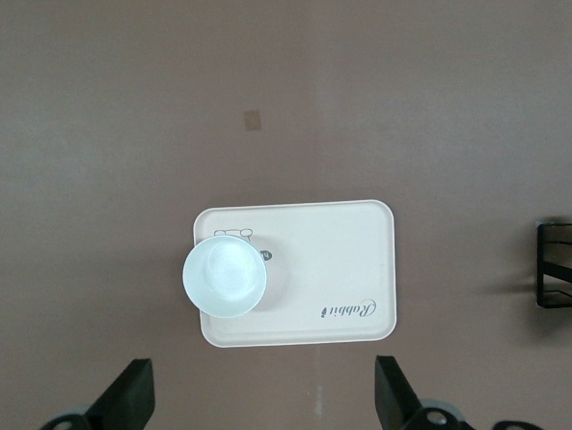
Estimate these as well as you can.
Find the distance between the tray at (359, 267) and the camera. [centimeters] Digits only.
57.7
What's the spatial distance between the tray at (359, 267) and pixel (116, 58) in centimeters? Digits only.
48.7
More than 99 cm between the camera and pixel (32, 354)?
Nope
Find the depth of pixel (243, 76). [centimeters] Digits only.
56.4
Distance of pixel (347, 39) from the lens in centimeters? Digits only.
55.5
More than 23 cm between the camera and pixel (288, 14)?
Yep
